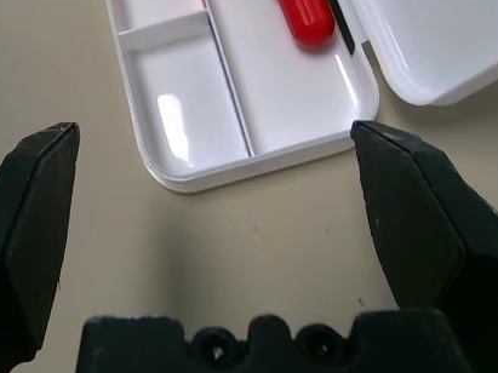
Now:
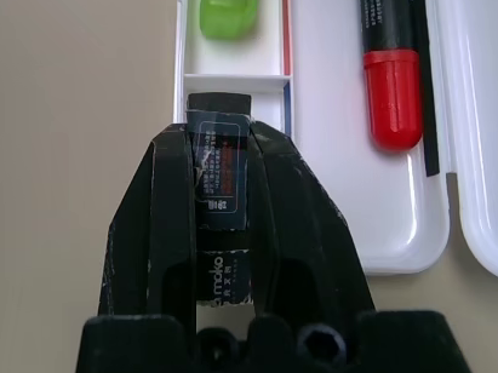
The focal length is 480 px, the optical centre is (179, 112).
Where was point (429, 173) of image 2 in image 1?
[351, 52]
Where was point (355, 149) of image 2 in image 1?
[284, 53]
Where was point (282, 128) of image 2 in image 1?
[217, 56]
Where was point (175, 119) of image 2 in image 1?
[123, 77]
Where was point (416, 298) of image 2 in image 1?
hidden
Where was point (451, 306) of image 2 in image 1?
hidden
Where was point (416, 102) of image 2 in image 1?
out of view
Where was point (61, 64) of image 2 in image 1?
[18, 65]
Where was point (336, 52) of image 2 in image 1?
out of view
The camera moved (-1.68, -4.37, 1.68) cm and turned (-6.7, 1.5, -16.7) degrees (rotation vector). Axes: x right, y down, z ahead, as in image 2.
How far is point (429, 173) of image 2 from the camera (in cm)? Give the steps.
Same point in image 1: (351, 52)
Lens distortion: small
With the camera's turn undone = (351, 52) rotated by (6.7, -1.5, 16.7) degrees = (358, 47)
Shift in y = 47 - 173 = -126 px
Pixels from centre = 47 - 112 = -65 px
Depth = (focal length * move down - pixels from centre * move ahead) / shift = (480 * (-4.37) - (-65) * 1.68) / (-126) = (-2097.6 - (-109.2)) / (-126) = -1988.4 / (-126) = 15.8 cm
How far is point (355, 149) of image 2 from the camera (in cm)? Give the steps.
Same point in image 1: (284, 53)
Lens distortion: small
With the camera's turn undone = (284, 53) rotated by (6.7, -1.5, 16.7) degrees = (294, 28)
Shift in y = 28 - 149 = -121 px
Pixels from centre = 28 - 112 = -84 px
Depth = (focal length * move down - pixels from centre * move ahead) / shift = (480 * (-4.37) - (-84) * 1.68) / (-121) = (-2097.6 - (-141.12)) / (-121) = -1956.48 / (-121) = 16.2 cm
